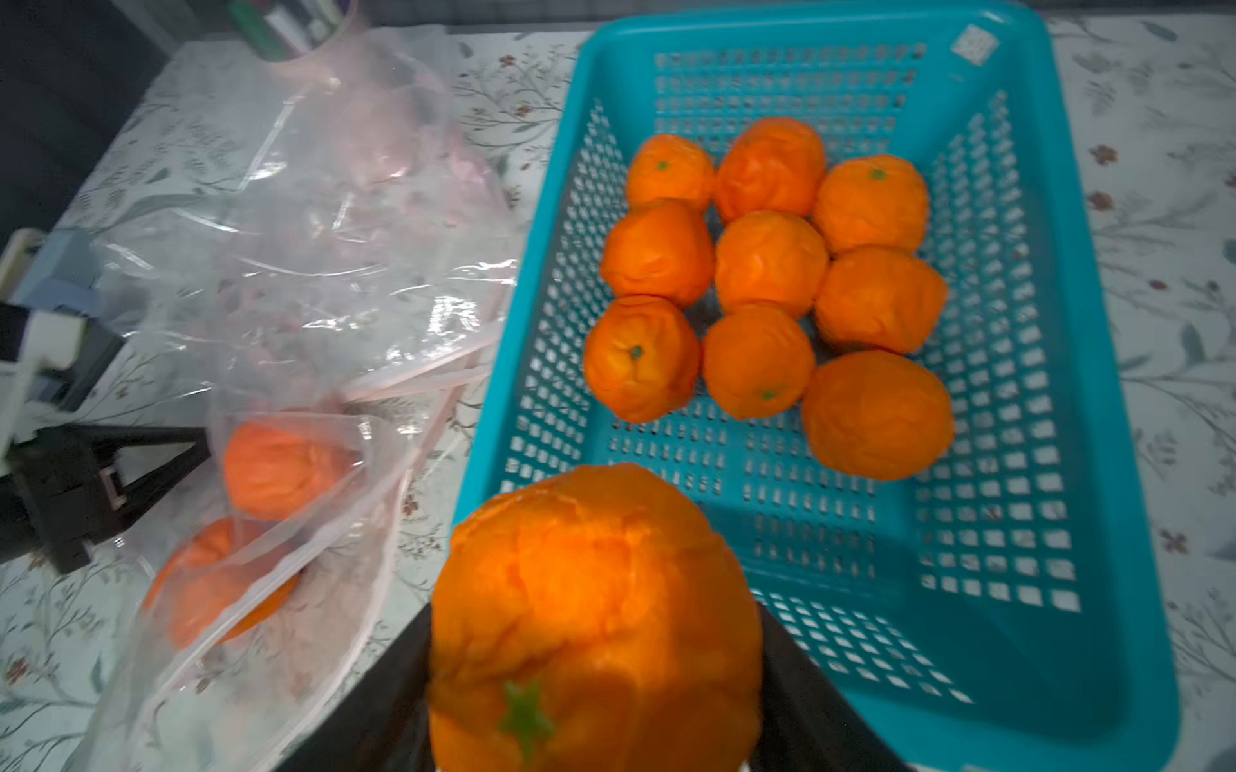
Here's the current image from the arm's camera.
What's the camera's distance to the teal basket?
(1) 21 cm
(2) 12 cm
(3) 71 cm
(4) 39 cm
(1)
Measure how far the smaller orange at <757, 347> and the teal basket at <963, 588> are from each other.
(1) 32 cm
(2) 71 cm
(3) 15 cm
(3)
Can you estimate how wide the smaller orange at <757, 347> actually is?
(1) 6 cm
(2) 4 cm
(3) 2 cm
(1)
